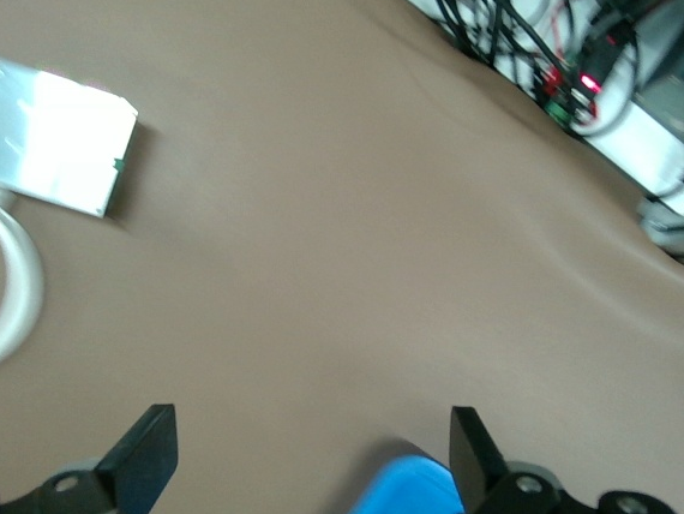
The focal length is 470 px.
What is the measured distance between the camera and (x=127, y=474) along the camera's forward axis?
0.118 meters

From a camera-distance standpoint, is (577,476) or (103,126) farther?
(577,476)

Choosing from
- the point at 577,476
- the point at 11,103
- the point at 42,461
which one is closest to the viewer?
the point at 11,103

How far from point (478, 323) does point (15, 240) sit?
1.411ft

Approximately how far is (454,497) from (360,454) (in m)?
0.099

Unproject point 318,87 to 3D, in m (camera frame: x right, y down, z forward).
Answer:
(-0.023, -0.164, 0.447)

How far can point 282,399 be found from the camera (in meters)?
0.439

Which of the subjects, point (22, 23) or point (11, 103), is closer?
point (11, 103)

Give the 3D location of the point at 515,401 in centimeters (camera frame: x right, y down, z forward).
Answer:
(17.2, 14.3, 45.9)

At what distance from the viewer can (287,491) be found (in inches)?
17.26

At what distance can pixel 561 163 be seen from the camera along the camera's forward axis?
0.468m

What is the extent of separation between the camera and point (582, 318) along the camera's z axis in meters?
0.466

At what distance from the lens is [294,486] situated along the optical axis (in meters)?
0.439

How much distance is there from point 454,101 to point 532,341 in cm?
25.1

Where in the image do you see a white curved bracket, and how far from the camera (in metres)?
(9, 298), 0.420 metres

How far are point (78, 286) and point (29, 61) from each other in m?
0.212

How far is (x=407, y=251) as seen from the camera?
0.452 meters

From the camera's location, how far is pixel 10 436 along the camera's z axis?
0.417m
